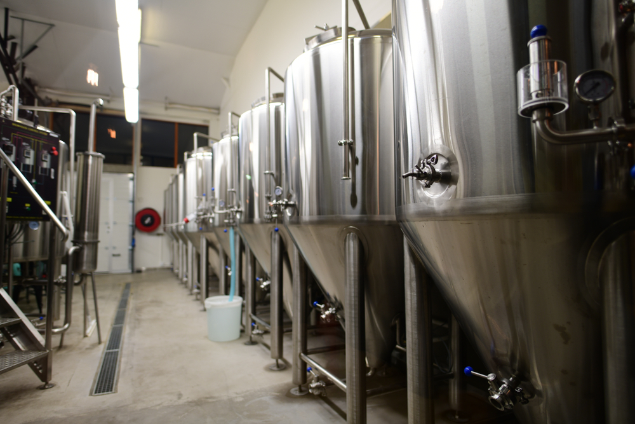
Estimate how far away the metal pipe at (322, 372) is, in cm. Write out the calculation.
Edge pixels: (299, 354), (346, 389)
Physical span ≈ 29.0 cm
Apparent span = √((346 − 299)² + (389 − 354)²) = 59 px
Focal length ≈ 350 px
Depth = focal length × physical span ÷ apparent span = 350 × 29.0 ÷ 59 = 172.0 cm
